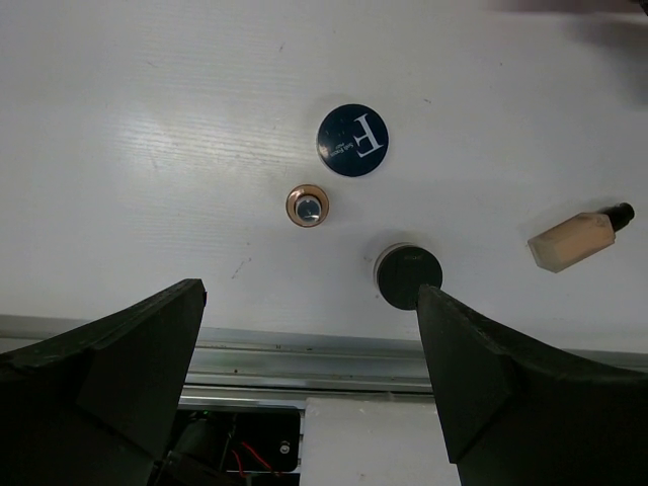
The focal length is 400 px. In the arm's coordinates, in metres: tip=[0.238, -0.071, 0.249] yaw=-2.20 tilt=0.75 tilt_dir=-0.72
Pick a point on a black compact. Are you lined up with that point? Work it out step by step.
Black compact: at (407, 276)
Going straight down, the gripper lands at: (298, 229)
Error right in the picture ~ 0.102 m
Error up in the picture ~ -0.042 m
Picture right, in the arm's axes = (cos(yaw), sin(yaw)) = (cos(-2.20), sin(-2.20)) = (-0.589, -0.808)
Picture up, in the arm's axes = (-sin(yaw), cos(yaw)) = (0.808, -0.589)
Move = error right * picture right + error up * picture up = 0.102 * (-0.589, -0.808) + (-0.042) * (0.808, -0.589) = (-0.094, -0.058) m
Target = tip + move = (0.238, -0.071) + (-0.094, -0.058) = (0.144, -0.129) m
Length of the move = sqrt((-0.094)**2 + (-0.058)**2) = 0.110 m
Lined up (within 0.02 m)? 0.110 >= 0.02, so no
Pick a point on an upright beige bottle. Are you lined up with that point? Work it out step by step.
Upright beige bottle: at (306, 206)
Going straight down, the gripper lands at: (298, 229)
Error right in the picture ~ 0.004 m
Error up in the picture ~ 0.027 m
Picture right, in the arm's axes = (cos(yaw), sin(yaw)) = (cos(-2.20), sin(-2.20)) = (-0.589, -0.808)
Picture up, in the arm's axes = (-sin(yaw), cos(yaw)) = (0.808, -0.589)
Move = error right * picture right + error up * picture up = 0.004 * (-0.589, -0.808) + 0.027 * (0.808, -0.589) = (0.019, -0.019) m
Target = tip + move = (0.238, -0.071) + (0.019, -0.019) = (0.257, -0.090) m
Length of the move = sqrt(0.019**2 + (-0.019)**2) = 0.027 m
Lined up (within 0.02 m)? 0.027 >= 0.02, so no
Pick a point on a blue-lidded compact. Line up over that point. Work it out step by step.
Blue-lidded compact: at (353, 140)
Going straight down, the gripper lands at: (298, 229)
Error right in the picture ~ 0.048 m
Error up in the picture ~ 0.082 m
Picture right, in the arm's axes = (cos(yaw), sin(yaw)) = (cos(-2.20), sin(-2.20)) = (-0.589, -0.808)
Picture up, in the arm's axes = (-sin(yaw), cos(yaw)) = (0.808, -0.589)
Move = error right * picture right + error up * picture up = 0.048 * (-0.589, -0.808) + 0.082 * (0.808, -0.589) = (0.038, -0.087) m
Target = tip + move = (0.238, -0.071) + (0.038, -0.087) = (0.276, -0.158) m
Length of the move = sqrt(0.038**2 + (-0.087)**2) = 0.095 m
Lined up before the move (within 0.02 m)? 0.095 >= 0.02, so no
